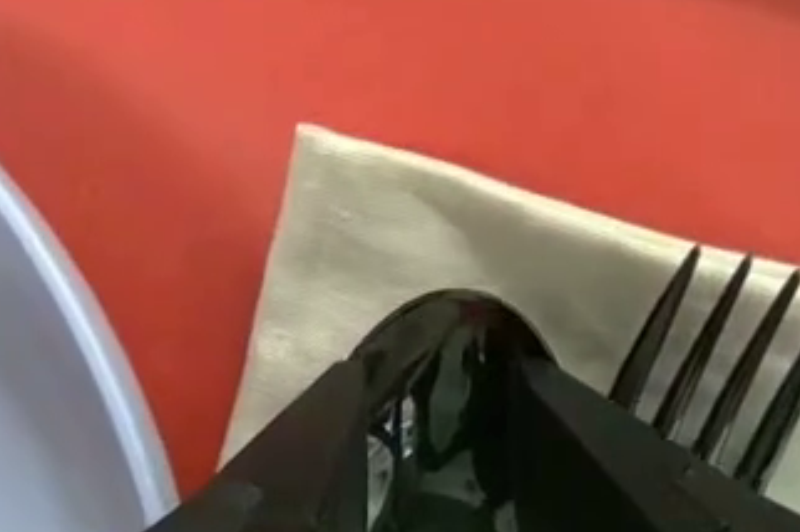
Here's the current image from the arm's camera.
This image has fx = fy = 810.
Which horizontal direction, as seen in the wrist camera image, should the fork near (761, 356) be moved so it's aligned with the gripper? left
Someone wants to drag the white napkin near (368, 277) to the fork near (761, 356). Do they drag it right or left in the picture? right
Straight-line check: does the spoon near (423, 488) lie more than 1in from the fingertips? Answer yes or no. No.
Relative to the photo, should the spoon near (423, 488) be pushed down or up so it arrives at the fork near (761, 356)? up
